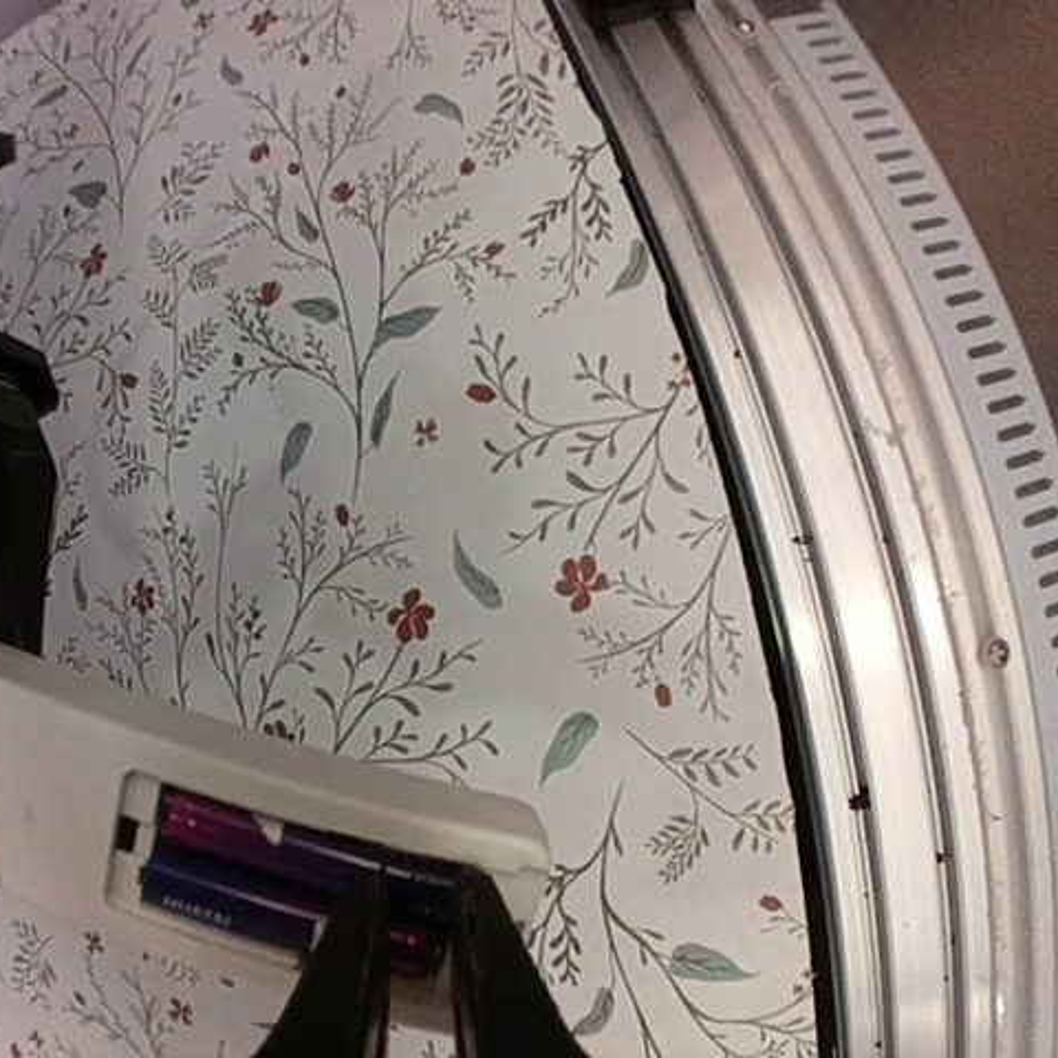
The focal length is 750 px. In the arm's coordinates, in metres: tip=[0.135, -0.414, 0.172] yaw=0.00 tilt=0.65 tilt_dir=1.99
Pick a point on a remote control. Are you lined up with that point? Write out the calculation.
Remote control: at (274, 763)
Spot straight below the gripper: (425, 904)
Offset right in the picture ≈ -0.021 m
Offset up in the picture ≈ 0.019 m
Picture right, in the arm's axes = (cos(yaw), sin(yaw)) = (cos(0.00), sin(0.00)) = (1.000, 0.000)
Picture up, in the arm's axes = (-sin(yaw), cos(yaw)) = (0.000, 1.000)
Move = offset right * picture right + offset up * picture up = -0.021 * (1.000, 0.000) + 0.019 * (0.000, 1.000) = (-0.021, 0.019) m
New position = tip + move = (0.135, -0.414) + (-0.021, 0.019) = (0.114, -0.395) m
Distance to move = sqrt((-0.021)^2 + 0.019^2) = 0.028 m
Lined up (within 0.02 m)? 0.028 >= 0.02, so no
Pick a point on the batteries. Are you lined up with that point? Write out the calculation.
Batteries: at (250, 871)
Spot straight below the gripper: (425, 904)
Offset right in the picture ≈ -0.025 m
Offset up in the picture ≈ 0.003 m
Picture right, in the arm's axes = (cos(yaw), sin(yaw)) = (cos(0.00), sin(0.00)) = (1.000, 0.000)
Picture up, in the arm's axes = (-sin(yaw), cos(yaw)) = (0.000, 1.000)
Move = offset right * picture right + offset up * picture up = -0.025 * (1.000, 0.000) + 0.003 * (0.000, 1.000) = (-0.025, 0.003) m
New position = tip + move = (0.135, -0.414) + (-0.025, 0.003) = (0.110, -0.411) m
Distance to move = sqrt((-0.025)^2 + 0.003^2) = 0.025 m
Lined up (within 0.02 m)? 0.025 >= 0.02, so no
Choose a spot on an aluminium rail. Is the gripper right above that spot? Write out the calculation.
Aluminium rail: at (825, 439)
Spot straight below the gripper: (425, 904)
Offset right in the picture ≈ 0.097 m
Offset up in the picture ≈ 0.103 m
Picture right, in the arm's axes = (cos(yaw), sin(yaw)) = (cos(0.00), sin(0.00)) = (1.000, 0.000)
Picture up, in the arm's axes = (-sin(yaw), cos(yaw)) = (0.000, 1.000)
Move = offset right * picture right + offset up * picture up = 0.097 * (1.000, 0.000) + 0.103 * (0.000, 1.000) = (0.097, 0.103) m
New position = tip + move = (0.135, -0.414) + (0.097, 0.103) = (0.232, -0.311) m
Distance to move = sqrt(0.097^2 + 0.103^2) = 0.141 m
Lined up (within 0.02 m)? 0.141 >= 0.02, so no
